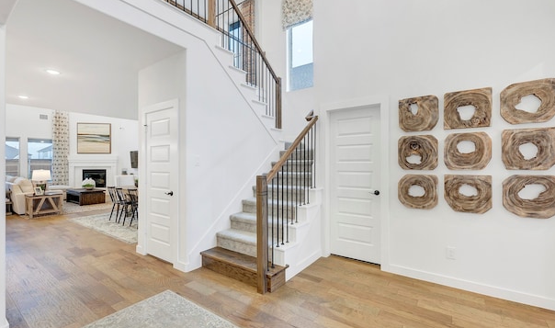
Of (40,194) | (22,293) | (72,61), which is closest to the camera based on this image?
(22,293)

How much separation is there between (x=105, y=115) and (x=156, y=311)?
18.3 ft

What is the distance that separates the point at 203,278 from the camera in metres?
2.93

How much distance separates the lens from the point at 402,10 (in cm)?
294

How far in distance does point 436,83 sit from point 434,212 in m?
1.39

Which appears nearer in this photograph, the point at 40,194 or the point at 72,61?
the point at 72,61

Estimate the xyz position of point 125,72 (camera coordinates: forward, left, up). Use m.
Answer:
(3.82, 2.21, 1.33)

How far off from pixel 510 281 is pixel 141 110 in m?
4.69

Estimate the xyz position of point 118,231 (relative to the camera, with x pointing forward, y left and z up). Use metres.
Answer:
(4.94, 2.99, -1.29)

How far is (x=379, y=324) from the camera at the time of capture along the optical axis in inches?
81.2

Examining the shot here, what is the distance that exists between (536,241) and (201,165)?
11.4 feet

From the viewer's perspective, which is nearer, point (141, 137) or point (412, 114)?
point (412, 114)

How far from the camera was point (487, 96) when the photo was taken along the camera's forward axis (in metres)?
2.48

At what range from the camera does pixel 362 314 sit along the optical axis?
220 centimetres

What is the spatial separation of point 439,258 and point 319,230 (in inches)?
55.2

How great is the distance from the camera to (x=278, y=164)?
9.23 feet

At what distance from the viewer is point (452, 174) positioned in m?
2.68

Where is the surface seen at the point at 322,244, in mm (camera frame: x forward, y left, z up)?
(3557, -612, -1111)

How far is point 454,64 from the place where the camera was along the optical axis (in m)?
2.66

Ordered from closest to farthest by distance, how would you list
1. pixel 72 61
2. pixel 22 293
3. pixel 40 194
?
pixel 22 293 < pixel 72 61 < pixel 40 194

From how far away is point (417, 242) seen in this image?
288 centimetres

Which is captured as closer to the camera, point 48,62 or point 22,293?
point 22,293

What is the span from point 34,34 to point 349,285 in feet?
13.7
